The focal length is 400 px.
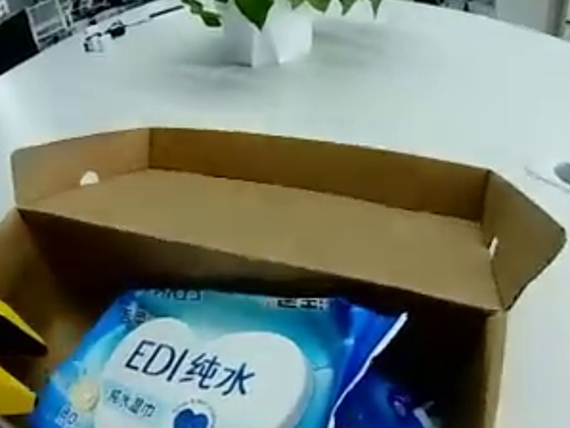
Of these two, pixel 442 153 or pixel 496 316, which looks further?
pixel 442 153

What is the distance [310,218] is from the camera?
233 mm

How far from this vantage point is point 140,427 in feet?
0.45

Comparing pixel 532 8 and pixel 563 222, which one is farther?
pixel 532 8

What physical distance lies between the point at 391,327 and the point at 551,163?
1.043ft

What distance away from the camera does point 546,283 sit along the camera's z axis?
9.28 inches

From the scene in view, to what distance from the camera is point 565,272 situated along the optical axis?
0.785 ft

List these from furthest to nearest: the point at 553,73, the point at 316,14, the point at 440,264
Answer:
the point at 316,14 → the point at 553,73 → the point at 440,264

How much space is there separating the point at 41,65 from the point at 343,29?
93.5cm

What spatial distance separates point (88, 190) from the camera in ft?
0.90

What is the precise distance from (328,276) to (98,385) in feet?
0.40

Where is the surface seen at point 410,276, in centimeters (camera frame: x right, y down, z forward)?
(5.1, 2.5, 15.9)

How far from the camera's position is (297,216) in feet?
0.77

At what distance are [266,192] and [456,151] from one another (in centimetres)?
19.6

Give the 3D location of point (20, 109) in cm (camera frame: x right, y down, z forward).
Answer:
(-57.6, -24.1, 71.9)

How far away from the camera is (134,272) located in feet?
0.70

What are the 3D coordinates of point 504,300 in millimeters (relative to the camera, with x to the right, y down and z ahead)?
(84, 32, 136)

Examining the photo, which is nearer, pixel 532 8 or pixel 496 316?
pixel 496 316

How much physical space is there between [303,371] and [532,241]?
0.11 metres

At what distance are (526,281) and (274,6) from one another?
1.698ft

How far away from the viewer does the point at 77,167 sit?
286 mm

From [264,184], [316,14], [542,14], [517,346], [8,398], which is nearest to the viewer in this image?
[8,398]

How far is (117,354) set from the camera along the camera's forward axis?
0.17 metres
